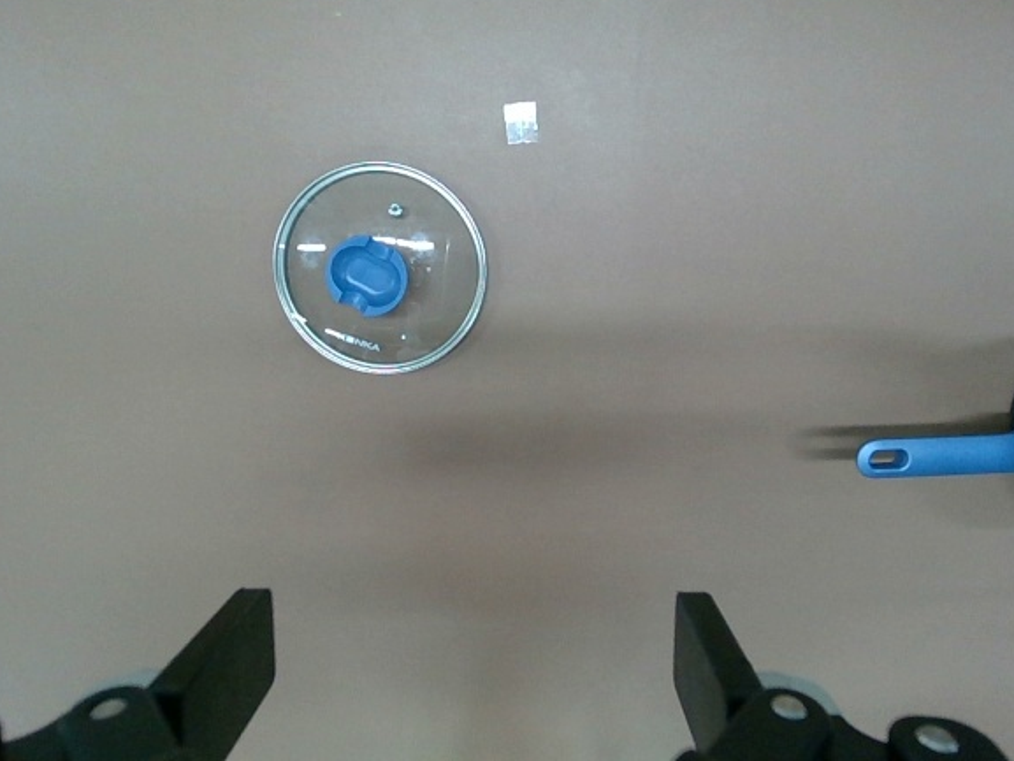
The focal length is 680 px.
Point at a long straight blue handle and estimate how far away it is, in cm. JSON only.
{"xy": [1013, 452], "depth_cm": 49.9}
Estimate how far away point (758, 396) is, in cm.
57.6
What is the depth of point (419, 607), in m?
0.619
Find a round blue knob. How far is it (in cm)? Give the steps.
Position in the image: (368, 276)
Endpoints: (329, 257), (404, 295)
Span in the image = √((404 - 329)² + (295 - 257)²) = 84 px
Physical span ≈ 6.1 cm
Distance = focal length × physical span / span in the image = 680 × 6.1 / 84 = 49.4 cm
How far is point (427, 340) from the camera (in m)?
0.565
